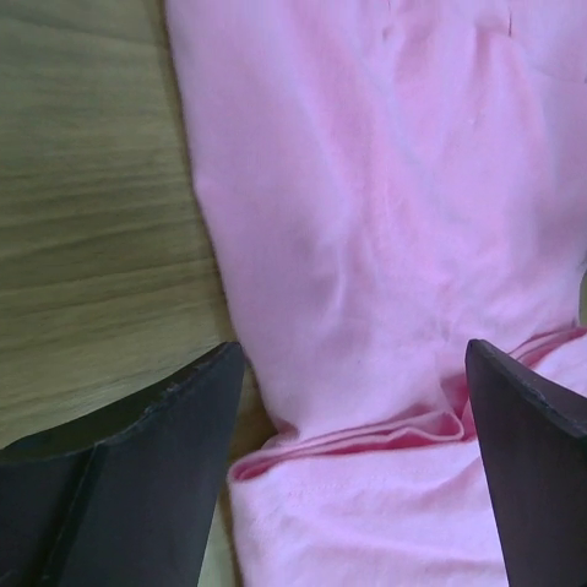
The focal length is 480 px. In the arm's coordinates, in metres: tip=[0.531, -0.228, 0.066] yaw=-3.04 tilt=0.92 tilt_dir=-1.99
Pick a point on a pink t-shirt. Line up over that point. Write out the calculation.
Pink t-shirt: pixel (391, 219)
Spot straight below the gripper: (299, 328)
Offset right in the image ~ 0.045 m
Offset up in the image ~ 0.041 m
Image right, in the arm's axes = (cos(yaw), sin(yaw)) = (cos(-3.04), sin(-3.04)) = (-0.995, -0.101)
Image up, in the arm's axes = (-sin(yaw), cos(yaw)) = (0.101, -0.995)
Move = offset right * image right + offset up * image up = 0.045 * (-0.995, -0.101) + 0.041 * (0.101, -0.995) = (-0.041, -0.045) m
Target = tip + move = (0.531, -0.228) + (-0.041, -0.045) = (0.490, -0.273) m
Distance to move = sqrt((-0.041)**2 + (-0.045)**2) = 0.061 m
Lined up to begin with (within 0.02 m)? 0.061 >= 0.02, so no
